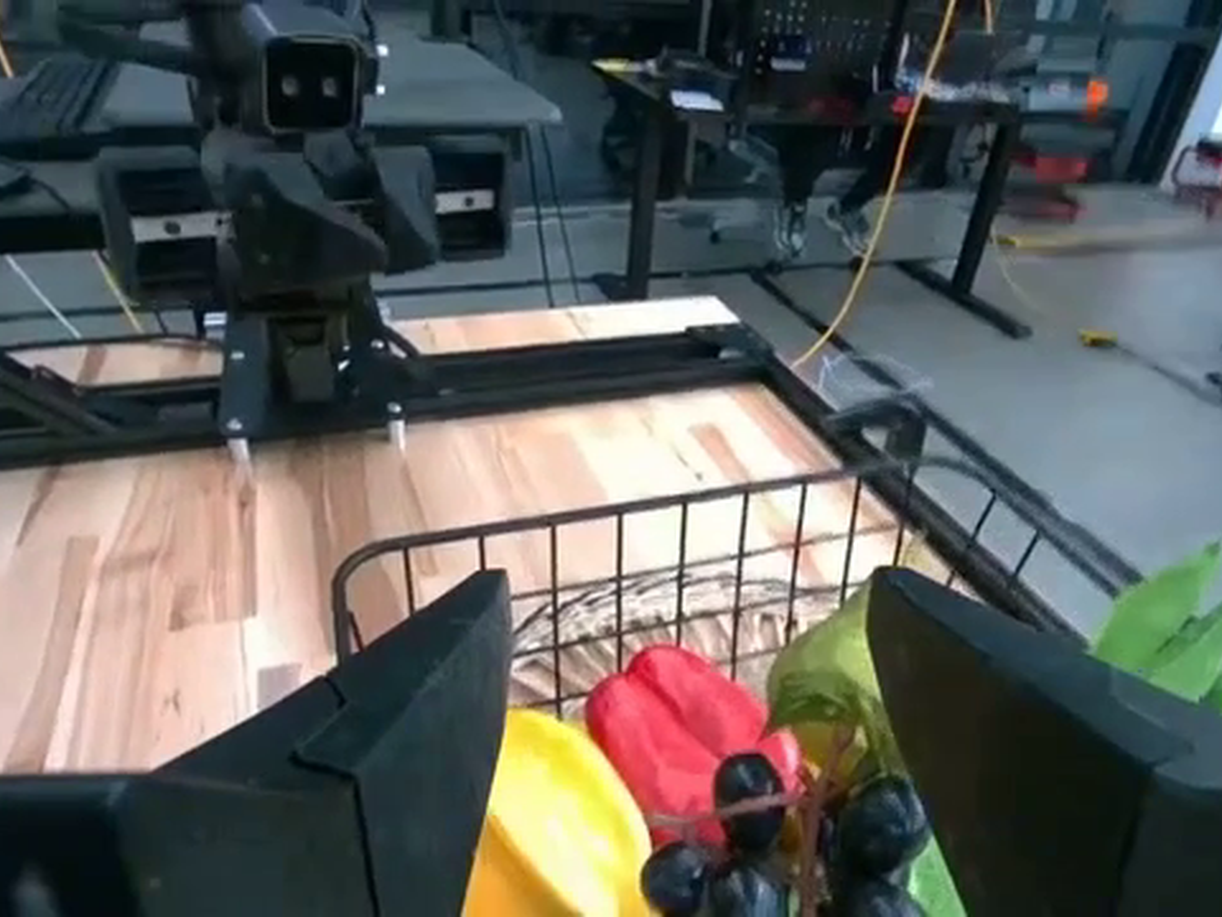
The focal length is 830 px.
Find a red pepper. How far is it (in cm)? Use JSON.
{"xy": [673, 717], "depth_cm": 29.5}
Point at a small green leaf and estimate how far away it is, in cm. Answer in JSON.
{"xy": [1187, 663], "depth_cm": 27.7}
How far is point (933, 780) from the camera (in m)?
0.089
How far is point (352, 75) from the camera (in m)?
0.386
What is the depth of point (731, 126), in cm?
226.0
